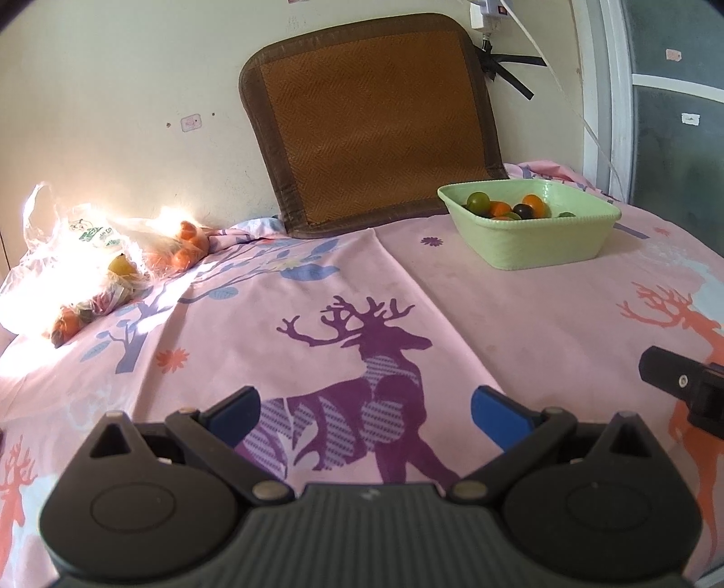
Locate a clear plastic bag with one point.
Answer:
(68,253)

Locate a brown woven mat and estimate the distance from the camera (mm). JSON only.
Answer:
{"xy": [376, 122], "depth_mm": 462}

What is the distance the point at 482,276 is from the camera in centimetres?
29.1

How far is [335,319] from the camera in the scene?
0.873ft

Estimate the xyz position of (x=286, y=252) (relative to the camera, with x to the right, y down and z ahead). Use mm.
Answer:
(-107, -74, 416)

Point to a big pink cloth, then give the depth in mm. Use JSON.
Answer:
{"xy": [453, 290], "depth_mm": 276}

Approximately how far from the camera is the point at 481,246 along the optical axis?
30.3 centimetres

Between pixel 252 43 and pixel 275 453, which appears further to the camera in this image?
pixel 252 43

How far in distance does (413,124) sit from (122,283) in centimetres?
48.8

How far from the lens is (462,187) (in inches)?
15.44

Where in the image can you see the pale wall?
[113, 82]

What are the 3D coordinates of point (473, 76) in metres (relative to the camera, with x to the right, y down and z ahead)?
(0.171, -0.390, 0.442)

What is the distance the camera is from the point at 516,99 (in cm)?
49.1

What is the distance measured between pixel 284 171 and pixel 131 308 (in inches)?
11.85

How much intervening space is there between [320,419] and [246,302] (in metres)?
0.171

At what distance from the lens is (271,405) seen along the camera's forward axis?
19.6cm

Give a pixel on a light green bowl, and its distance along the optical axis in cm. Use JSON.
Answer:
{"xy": [534, 240], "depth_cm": 26.5}

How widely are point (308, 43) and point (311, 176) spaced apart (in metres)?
0.218

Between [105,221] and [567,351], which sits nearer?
[567,351]

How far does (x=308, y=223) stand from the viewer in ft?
1.614

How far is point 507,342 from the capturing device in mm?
216

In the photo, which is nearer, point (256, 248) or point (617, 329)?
point (617, 329)
